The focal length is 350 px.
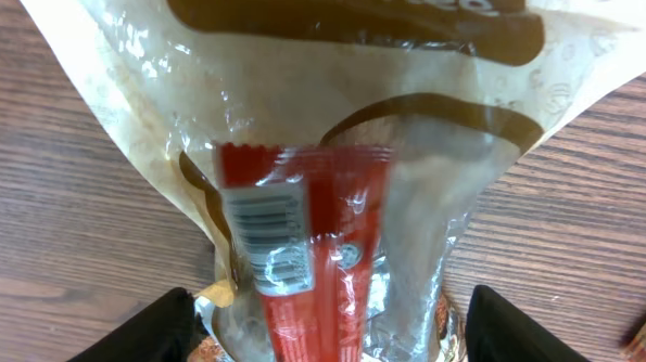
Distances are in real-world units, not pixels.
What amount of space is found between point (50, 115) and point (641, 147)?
0.199 meters

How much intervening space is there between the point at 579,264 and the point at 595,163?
4.4 cm

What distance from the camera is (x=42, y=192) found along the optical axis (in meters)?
0.149

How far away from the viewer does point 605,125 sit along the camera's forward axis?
10.5 cm

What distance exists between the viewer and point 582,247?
0.129 metres

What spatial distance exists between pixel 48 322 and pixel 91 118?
0.148m

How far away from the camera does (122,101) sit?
0.114 metres

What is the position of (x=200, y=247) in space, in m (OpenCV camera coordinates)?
(-0.053, 0.029, 0.153)

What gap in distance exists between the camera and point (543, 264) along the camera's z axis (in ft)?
0.442

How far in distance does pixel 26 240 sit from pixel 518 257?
218 mm

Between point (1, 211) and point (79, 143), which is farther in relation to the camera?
point (1, 211)

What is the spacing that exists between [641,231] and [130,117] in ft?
0.586

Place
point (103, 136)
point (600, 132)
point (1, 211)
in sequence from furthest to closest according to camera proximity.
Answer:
point (1, 211)
point (103, 136)
point (600, 132)

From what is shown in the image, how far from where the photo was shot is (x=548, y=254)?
0.132 metres

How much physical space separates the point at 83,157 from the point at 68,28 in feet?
0.164

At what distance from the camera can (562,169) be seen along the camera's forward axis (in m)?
0.114

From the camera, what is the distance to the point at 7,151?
0.459 ft

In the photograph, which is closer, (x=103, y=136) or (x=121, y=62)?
(x=121, y=62)

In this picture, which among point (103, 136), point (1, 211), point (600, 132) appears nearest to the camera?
point (600, 132)

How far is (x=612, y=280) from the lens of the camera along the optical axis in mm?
134

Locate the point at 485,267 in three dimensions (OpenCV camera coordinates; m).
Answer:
(0.064, 0.034, 0.139)

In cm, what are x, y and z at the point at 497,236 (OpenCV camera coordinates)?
(6.5, 2.1, 13.1)
